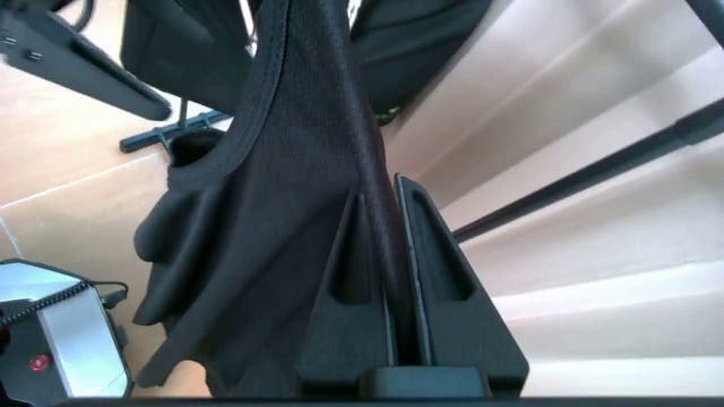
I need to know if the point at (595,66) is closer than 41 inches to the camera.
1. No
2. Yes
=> 2
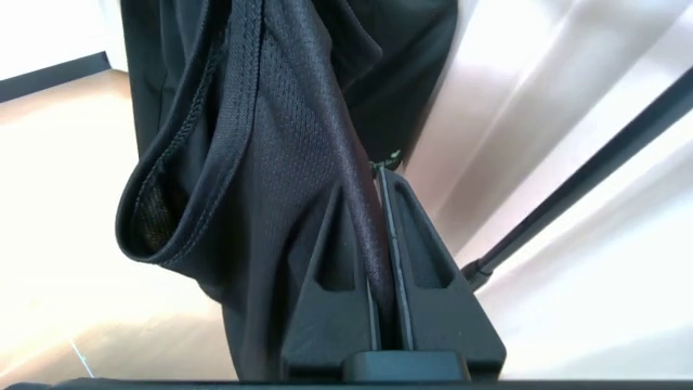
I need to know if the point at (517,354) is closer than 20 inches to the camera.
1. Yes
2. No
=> 2
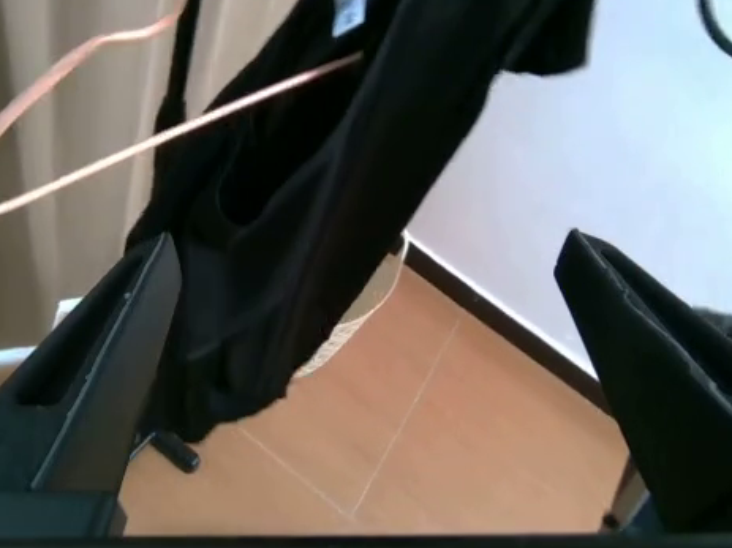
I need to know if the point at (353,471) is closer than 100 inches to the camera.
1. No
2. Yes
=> 2
